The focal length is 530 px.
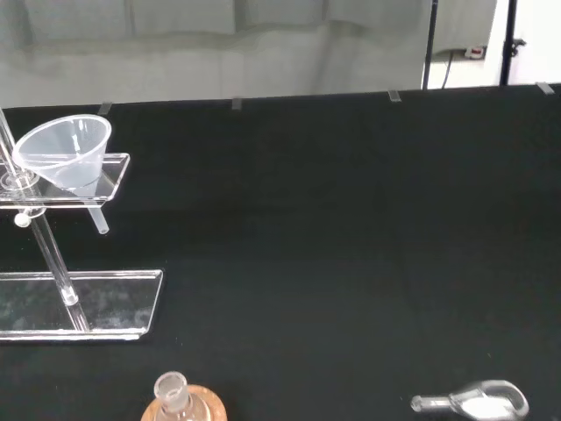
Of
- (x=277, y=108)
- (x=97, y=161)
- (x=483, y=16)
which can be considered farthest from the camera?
(x=483, y=16)

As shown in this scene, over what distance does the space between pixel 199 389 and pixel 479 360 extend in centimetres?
29.0

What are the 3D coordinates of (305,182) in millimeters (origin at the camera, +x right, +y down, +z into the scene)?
(35, -44, 818)

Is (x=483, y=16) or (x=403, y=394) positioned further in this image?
(x=483, y=16)

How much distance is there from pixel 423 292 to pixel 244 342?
0.727 feet

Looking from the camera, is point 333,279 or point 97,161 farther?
point 333,279

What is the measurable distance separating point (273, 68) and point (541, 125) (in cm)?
72.7

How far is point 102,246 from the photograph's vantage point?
72.0cm

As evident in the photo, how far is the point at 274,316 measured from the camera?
0.618m

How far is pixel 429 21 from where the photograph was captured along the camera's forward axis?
1.378 m

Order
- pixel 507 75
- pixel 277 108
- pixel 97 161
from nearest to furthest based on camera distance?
pixel 97 161, pixel 277 108, pixel 507 75

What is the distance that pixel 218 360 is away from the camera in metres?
0.574

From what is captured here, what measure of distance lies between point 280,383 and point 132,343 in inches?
6.74

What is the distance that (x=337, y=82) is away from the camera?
4.839 feet

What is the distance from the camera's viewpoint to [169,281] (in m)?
0.666

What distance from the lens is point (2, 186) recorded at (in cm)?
51.0

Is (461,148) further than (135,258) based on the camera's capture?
Yes

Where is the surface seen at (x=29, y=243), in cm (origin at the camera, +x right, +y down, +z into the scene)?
(-34.1, 4.3, 72.7)

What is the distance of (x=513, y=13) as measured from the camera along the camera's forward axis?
4.046ft

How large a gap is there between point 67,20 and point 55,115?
0.405 m

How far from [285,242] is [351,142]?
0.272m

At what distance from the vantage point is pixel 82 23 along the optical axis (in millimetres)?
1286

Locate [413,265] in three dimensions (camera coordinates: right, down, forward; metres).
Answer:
(0.164, 0.068, 0.676)
